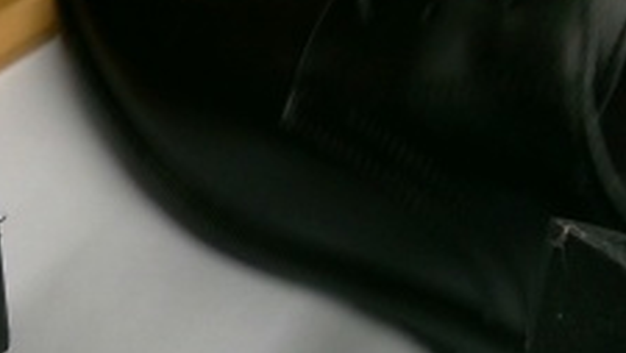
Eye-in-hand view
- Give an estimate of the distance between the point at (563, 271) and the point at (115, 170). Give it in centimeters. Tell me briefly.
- Looks like 16.5 cm.
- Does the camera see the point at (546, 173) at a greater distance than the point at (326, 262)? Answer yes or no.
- no
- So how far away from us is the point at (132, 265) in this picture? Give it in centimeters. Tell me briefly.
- 19.4 cm or so.
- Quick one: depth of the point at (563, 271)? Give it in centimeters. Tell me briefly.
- Around 9.1 cm.
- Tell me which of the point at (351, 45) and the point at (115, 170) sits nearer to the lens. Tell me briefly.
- Closer: the point at (351, 45)
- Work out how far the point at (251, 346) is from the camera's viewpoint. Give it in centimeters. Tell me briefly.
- Around 18.8 cm.
